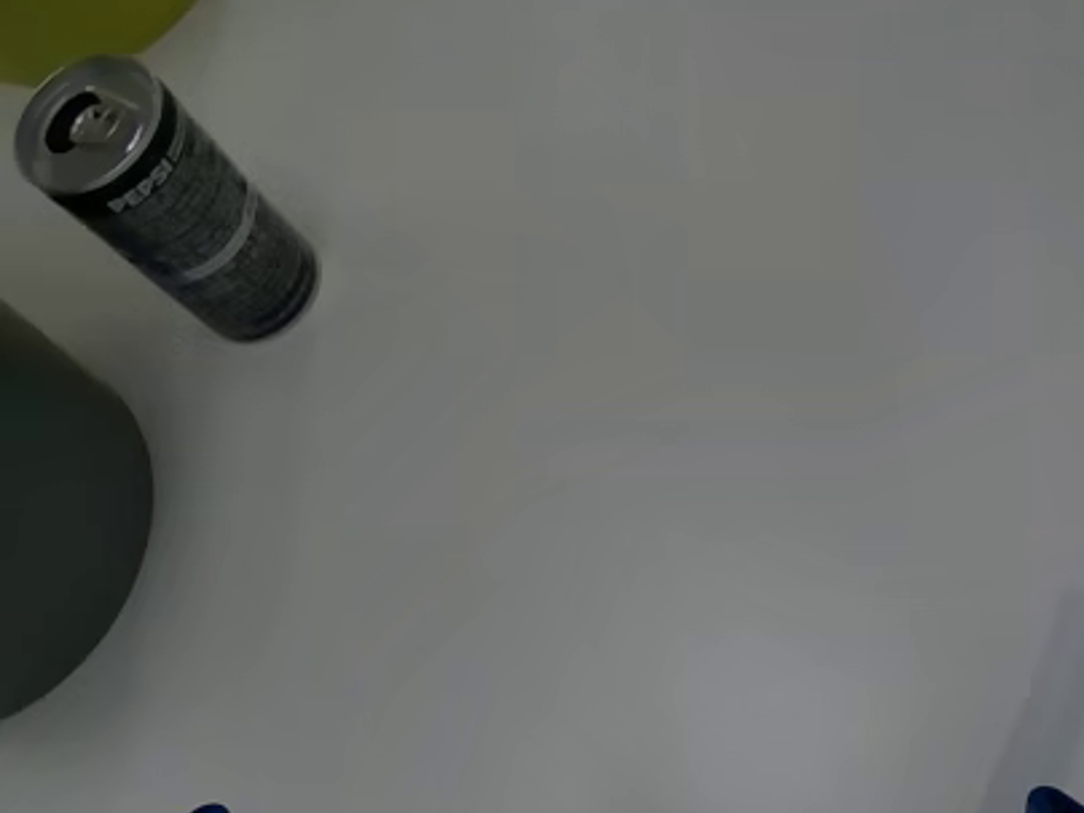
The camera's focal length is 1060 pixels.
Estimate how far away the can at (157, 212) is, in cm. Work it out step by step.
Physical size ≈ 4.9 cm
Edges: (118, 252), (221, 150)
Size in the image = √((221 − 118)² + (252 − 150)²) = 145 px
Depth = focal length × physical size ÷ size in the image = 1060 × 4.9 ÷ 145 = 35.8 cm
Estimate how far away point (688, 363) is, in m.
0.38
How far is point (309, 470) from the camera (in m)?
0.40
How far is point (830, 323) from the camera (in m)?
0.37
